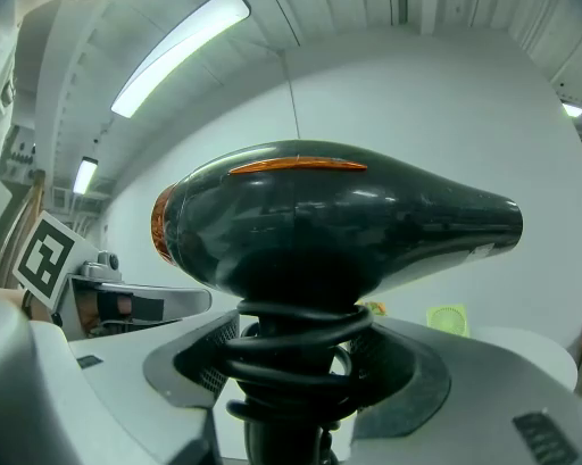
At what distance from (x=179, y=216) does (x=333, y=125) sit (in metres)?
0.88

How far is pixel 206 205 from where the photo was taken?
0.08 metres

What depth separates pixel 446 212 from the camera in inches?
2.52

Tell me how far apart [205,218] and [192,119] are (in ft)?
5.47

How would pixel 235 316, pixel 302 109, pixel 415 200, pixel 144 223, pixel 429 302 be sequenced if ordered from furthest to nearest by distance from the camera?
pixel 144 223, pixel 302 109, pixel 429 302, pixel 235 316, pixel 415 200

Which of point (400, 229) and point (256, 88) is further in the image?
point (256, 88)

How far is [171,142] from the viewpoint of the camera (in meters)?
1.30

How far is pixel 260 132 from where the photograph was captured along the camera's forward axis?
2.968 ft

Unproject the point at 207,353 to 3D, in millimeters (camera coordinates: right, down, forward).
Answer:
(-43, 61, 72)

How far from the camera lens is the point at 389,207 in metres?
0.07

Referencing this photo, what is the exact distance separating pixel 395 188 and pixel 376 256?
0.03 metres

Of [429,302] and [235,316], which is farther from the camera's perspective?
[429,302]

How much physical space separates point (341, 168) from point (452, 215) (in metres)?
0.06

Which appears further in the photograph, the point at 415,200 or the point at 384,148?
the point at 384,148

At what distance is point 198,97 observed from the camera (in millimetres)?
1163

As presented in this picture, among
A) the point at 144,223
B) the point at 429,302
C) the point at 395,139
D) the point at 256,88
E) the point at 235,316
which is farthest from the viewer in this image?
the point at 144,223

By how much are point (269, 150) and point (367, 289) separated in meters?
0.09

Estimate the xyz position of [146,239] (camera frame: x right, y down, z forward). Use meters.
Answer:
(-1.379, 0.064, 1.358)

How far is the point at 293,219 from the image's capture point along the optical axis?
70 mm

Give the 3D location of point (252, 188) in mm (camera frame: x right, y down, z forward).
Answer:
(-17, -20, 74)

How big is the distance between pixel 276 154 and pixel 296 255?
0.05m

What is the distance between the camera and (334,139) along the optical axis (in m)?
0.74

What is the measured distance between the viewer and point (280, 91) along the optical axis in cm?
87.7
